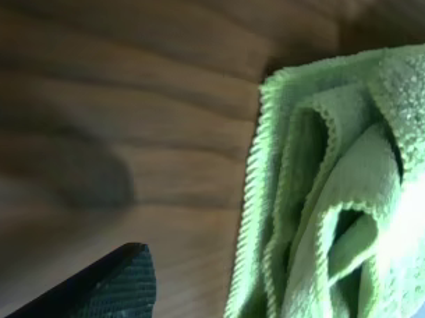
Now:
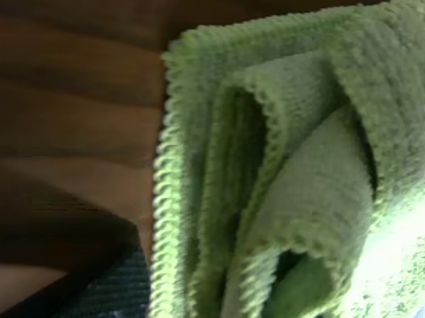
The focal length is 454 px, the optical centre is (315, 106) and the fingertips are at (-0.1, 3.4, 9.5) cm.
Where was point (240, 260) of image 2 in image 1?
[318, 216]
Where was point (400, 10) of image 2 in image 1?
[417, 55]
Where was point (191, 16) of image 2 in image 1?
[280, 61]
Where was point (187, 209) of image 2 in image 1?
[266, 195]
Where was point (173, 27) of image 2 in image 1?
[268, 68]
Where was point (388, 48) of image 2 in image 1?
[409, 81]
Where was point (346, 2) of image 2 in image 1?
[376, 46]
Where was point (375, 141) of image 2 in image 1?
[401, 145]
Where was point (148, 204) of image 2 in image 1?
[240, 190]
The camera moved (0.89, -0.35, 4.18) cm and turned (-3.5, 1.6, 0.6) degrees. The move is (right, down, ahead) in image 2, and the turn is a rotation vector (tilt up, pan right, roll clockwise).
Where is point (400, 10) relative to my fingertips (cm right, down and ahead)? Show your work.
Same point in image 1: (417, 55)
Lens distortion: small
Corrected for the turn = (417, 55) rotated by (3.5, -1.6, -0.6) degrees = (404, 26)
Disparity in y = 26 − 10 = 16 px
Pixels from centre = 26 − 106 = -80 px
Depth = (focal length × move down − pixels from centre × move ahead) ÷ disparity = (454 × (-0.35) − (-80) × 4.18) ÷ 16 = (-158.9 − (-334.4)) ÷ 16 = 175.5 ÷ 16 = 11.0 cm
Right of the camera = (x − centre x) × depth ÷ focal length = (400 − 315) × 11.0 ÷ 454 = 2.1 cm
Down from the camera = (y − centre y) × depth ÷ focal length = (10 − 106) × 11.0 ÷ 454 = -2.3 cm
Offset = (right, down, depth) − fingertips = (2.1, -2.3, 11.0) − (-0.1, 3.4, 9.5) = (2.2, -5.7, 1.5) cm
Between the fingers? no
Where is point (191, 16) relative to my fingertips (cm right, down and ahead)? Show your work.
Same point in image 1: (280, 61)
Lens distortion: small
Corrected for the turn = (280, 61) rotated by (3.5, -1.6, -0.6) degrees = (266, 33)
Disparity in x = 266 − 191 = 75 px
Pixels from centre = 266 − 315 = -49 px
Depth = (focal length × move right − pixels from centre × move ahead) ÷ disparity = (454 × 0.89 − (-49) × 4.18) ÷ 75 = (404.06 − (-204.82)) ÷ 75 = 608.88 ÷ 75 = 8.1 cm
Right of the camera = (x − centre x) × depth ÷ focal length = (191 − 315) × 8.1 ÷ 454 = -2.2 cm
Down from the camera = (y − centre y) × depth ÷ focal length = (16 − 106) × 8.1 ÷ 454 = -1.6 cm
Offset = (right, down, depth) − fingertips = (-2.2, -1.6, 8.1) − (-0.1, 3.4, 9.5) = (-2.1, -5.0, -1.4) cm
Between the fingers? no
